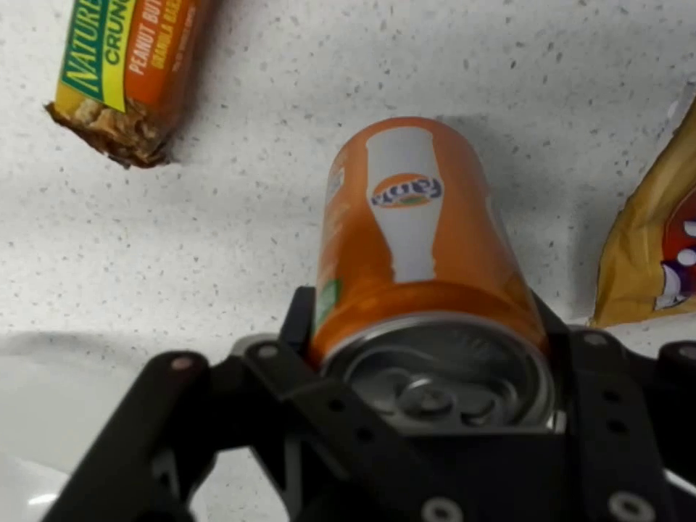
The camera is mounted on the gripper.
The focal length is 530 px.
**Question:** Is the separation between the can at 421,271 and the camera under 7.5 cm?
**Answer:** No

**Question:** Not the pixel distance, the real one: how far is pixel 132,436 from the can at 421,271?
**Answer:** Roughly 7.2 cm.

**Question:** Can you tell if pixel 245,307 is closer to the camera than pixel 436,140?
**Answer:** No

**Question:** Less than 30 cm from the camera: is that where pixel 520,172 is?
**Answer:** Yes

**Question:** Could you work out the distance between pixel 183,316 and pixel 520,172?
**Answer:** approx 17.5 cm

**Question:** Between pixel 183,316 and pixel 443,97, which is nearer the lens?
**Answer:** It's pixel 443,97.

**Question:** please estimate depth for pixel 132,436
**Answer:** I'd say 9.1 cm.

